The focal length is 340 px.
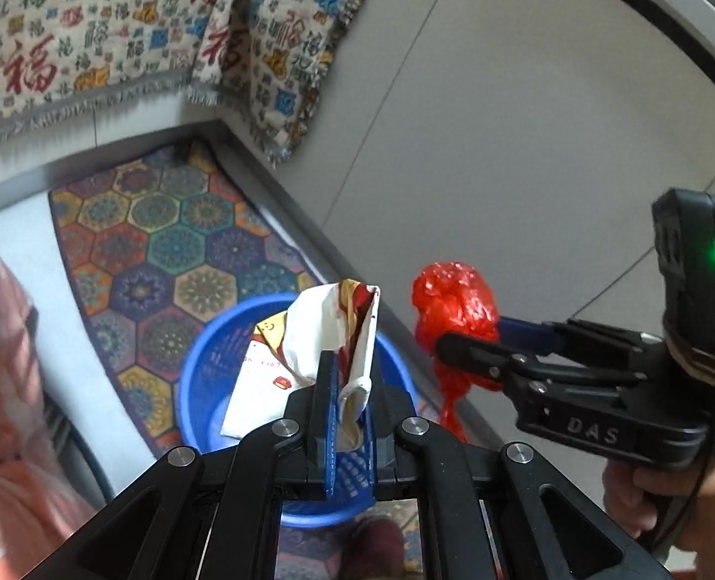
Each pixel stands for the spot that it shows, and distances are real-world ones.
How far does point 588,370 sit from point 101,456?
22.77 inches

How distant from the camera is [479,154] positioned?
1.317 ft

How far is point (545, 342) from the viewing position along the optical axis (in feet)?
0.557

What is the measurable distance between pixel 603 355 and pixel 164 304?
2.049 feet

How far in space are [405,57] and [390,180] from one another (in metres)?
0.196

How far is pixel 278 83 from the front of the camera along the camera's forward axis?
1.677 feet

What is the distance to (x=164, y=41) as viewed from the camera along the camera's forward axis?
1.549 feet

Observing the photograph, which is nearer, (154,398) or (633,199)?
(633,199)

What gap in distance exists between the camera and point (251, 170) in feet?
2.513

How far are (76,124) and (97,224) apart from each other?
23.4 cm

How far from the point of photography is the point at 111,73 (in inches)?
17.28

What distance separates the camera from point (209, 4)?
0.461 meters

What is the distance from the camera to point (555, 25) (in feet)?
0.825

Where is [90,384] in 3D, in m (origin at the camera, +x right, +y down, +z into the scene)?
(-0.424, 0.158, 0.409)

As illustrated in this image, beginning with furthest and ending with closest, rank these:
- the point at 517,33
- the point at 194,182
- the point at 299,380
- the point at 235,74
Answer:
the point at 194,182 → the point at 235,74 → the point at 517,33 → the point at 299,380

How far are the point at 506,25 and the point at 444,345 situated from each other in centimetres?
39.3

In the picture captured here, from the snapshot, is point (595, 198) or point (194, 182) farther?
point (194, 182)

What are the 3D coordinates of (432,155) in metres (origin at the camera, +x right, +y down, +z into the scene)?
(0.106, -0.188, 0.448)

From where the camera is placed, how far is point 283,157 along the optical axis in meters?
0.610

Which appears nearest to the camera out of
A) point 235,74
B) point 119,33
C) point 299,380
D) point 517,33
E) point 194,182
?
point 299,380

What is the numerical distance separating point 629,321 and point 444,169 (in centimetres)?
33.2

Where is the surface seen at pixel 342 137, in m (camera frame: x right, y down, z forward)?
(-0.024, -0.258, 0.539)

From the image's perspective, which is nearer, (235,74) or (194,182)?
(235,74)
